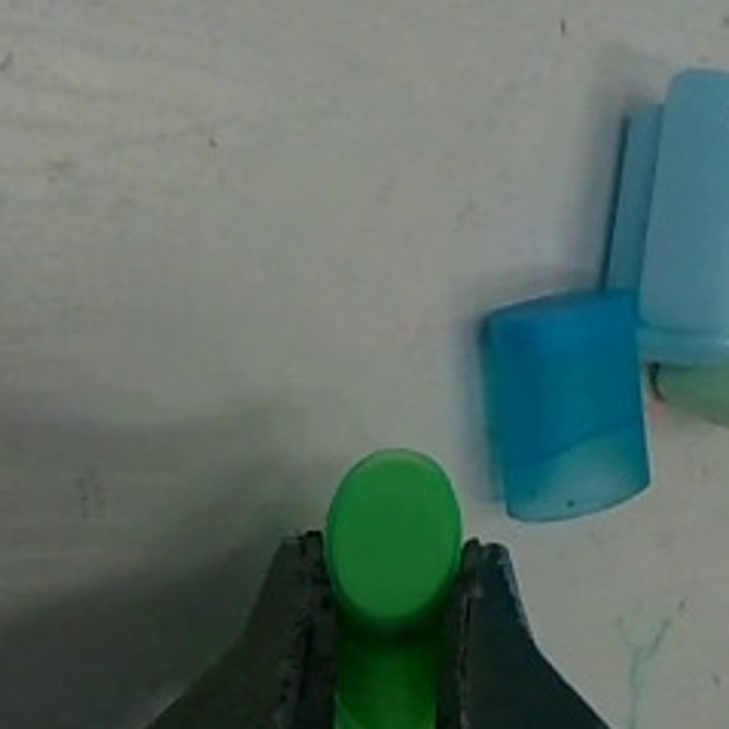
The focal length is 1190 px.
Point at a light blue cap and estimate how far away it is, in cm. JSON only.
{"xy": [700, 154], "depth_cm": 18.3}
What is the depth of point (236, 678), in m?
0.10
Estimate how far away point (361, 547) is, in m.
0.12
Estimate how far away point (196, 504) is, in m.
0.14
